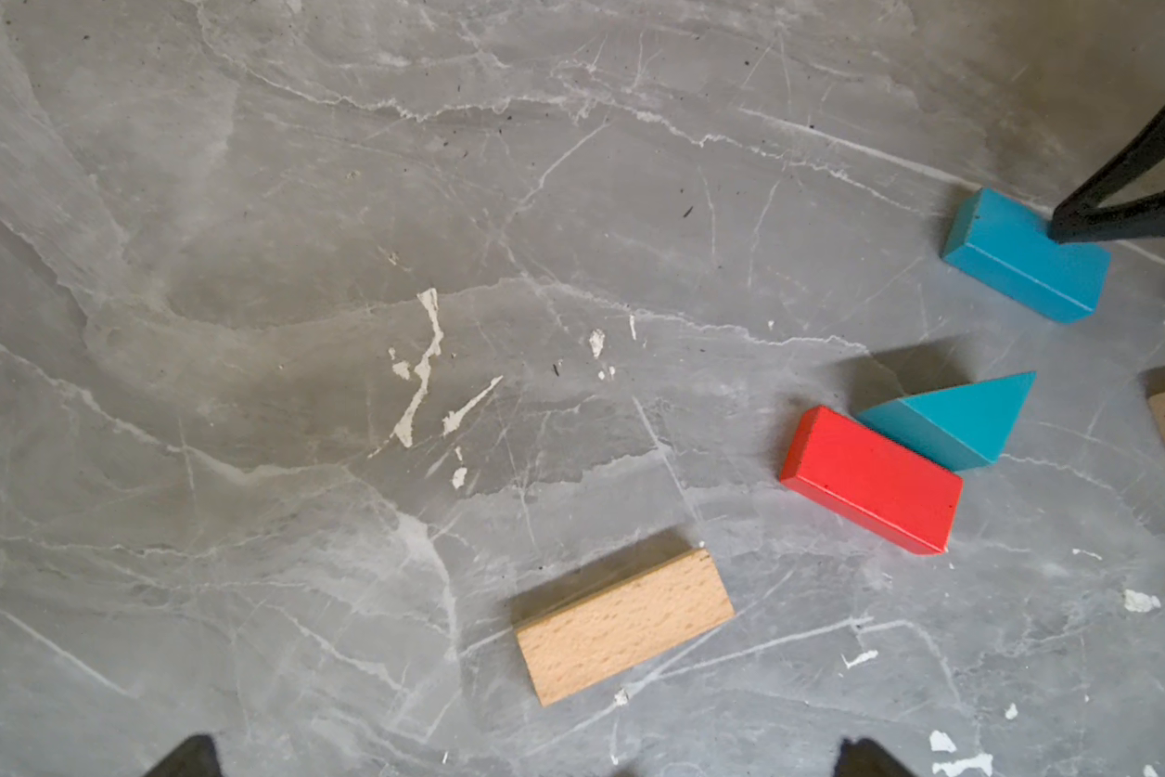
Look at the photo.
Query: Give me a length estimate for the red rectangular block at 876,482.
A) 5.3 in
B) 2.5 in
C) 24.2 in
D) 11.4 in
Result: B
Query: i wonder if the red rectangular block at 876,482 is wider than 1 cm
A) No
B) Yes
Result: B
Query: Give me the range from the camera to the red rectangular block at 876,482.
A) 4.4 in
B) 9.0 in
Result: B
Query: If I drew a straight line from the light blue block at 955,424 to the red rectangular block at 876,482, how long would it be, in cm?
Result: 3.2 cm
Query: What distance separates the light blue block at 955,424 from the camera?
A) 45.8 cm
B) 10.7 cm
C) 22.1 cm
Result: C
